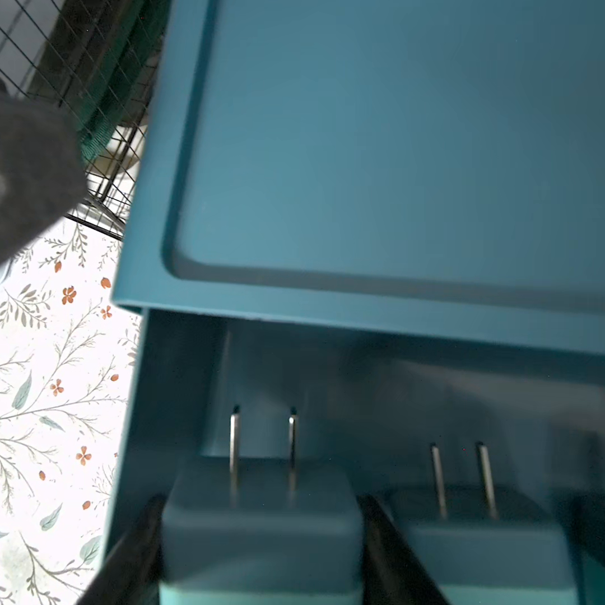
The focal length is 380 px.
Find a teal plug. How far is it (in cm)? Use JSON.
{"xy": [260, 541], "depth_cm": 7.2}
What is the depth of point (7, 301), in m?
0.366
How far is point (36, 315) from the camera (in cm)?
35.5
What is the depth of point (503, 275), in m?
0.066
